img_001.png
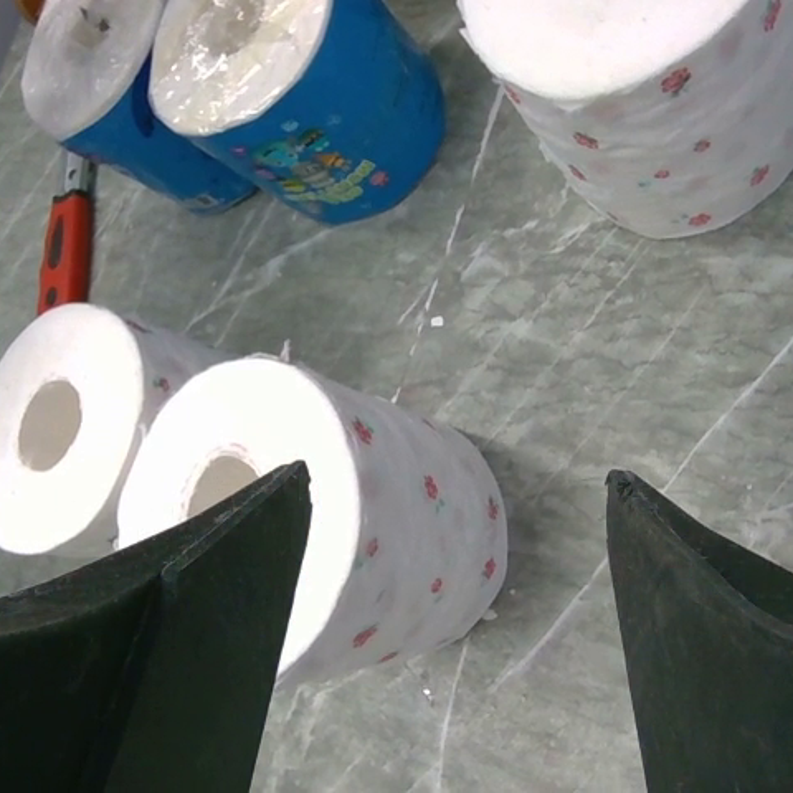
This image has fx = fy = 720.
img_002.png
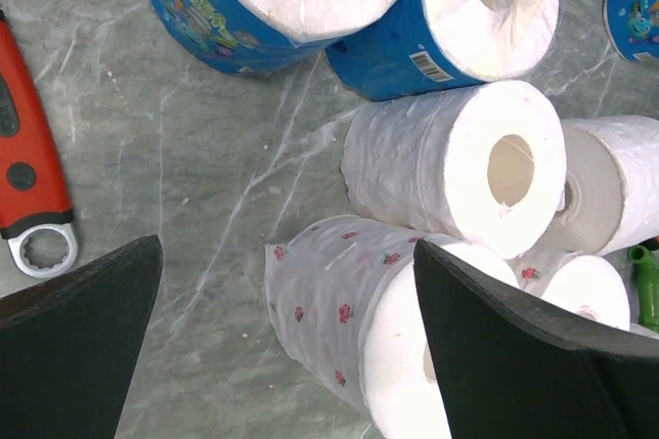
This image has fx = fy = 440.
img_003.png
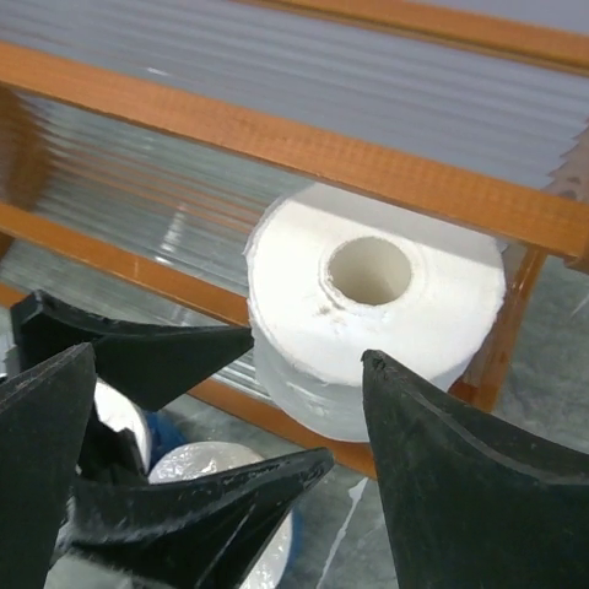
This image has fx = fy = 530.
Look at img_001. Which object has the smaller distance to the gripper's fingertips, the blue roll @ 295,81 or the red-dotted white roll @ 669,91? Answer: The red-dotted white roll.
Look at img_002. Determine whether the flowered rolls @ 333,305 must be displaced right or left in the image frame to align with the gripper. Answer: Left.
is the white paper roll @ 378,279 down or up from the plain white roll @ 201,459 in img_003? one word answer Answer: Up.
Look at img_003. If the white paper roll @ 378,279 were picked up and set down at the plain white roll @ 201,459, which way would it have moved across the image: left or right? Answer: Left.
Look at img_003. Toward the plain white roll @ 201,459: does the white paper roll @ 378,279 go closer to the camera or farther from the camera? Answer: Farther.
